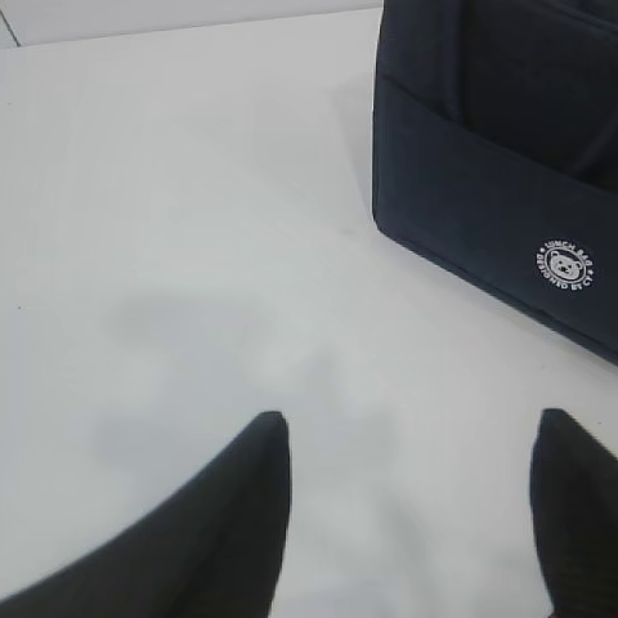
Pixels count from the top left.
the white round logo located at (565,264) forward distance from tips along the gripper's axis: 24.0 centimeters.
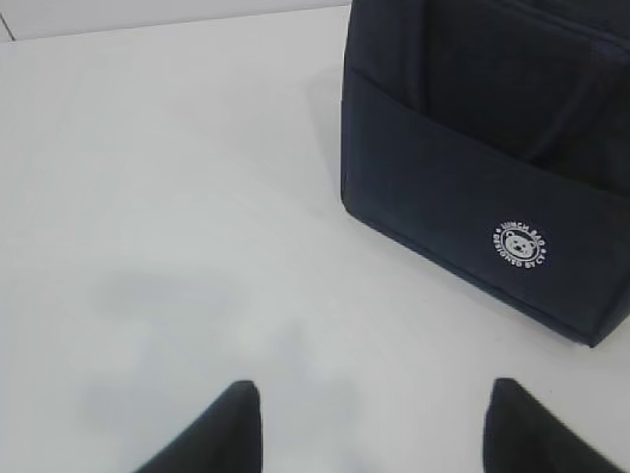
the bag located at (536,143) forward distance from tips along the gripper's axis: 20.4 centimeters.
